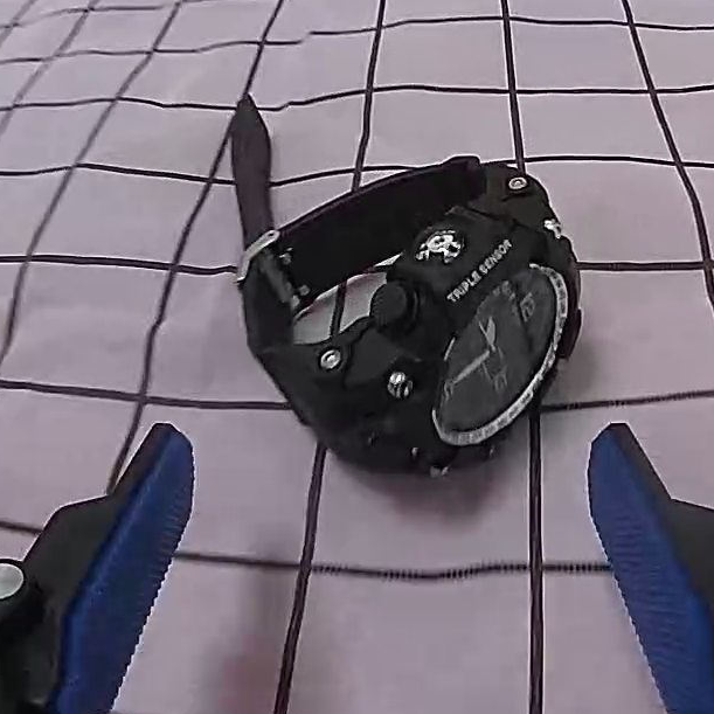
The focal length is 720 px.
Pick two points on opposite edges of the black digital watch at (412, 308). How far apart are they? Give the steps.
Physical span ≈ 7.4 cm
Edge pixels: (240, 264), (570, 350)
Span in the image = √((570 − 240)² + (350 − 264)²) = 341 px
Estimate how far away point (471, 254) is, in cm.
12.0
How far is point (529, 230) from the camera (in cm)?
12.7
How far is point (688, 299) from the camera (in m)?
0.167
